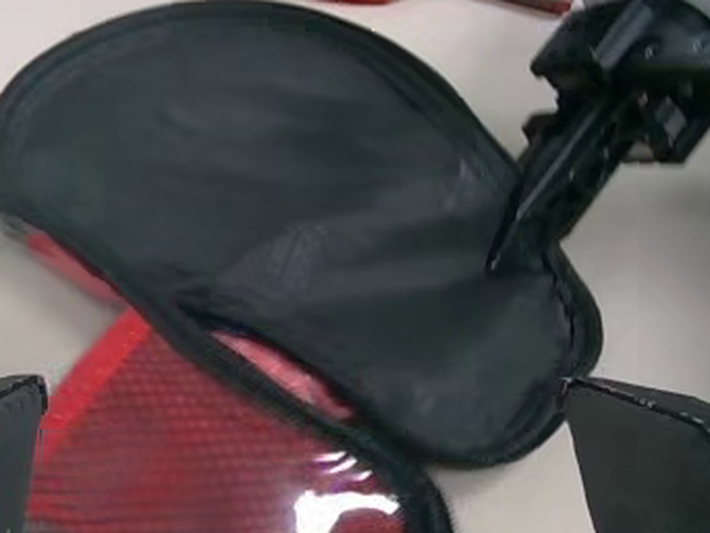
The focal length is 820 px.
1. Find the depth of the spot at pixel column 374, row 428. (Unit: mm) Roughly is fine.
Maybe 245 mm.
2. Find the depth of the spot at pixel column 11, row 341. (Unit: mm) Roughly is fine.
Maybe 239 mm.
3. Find the depth of the spot at pixel column 592, row 142. (Unit: mm) Roughly is fine.
Maybe 308 mm.
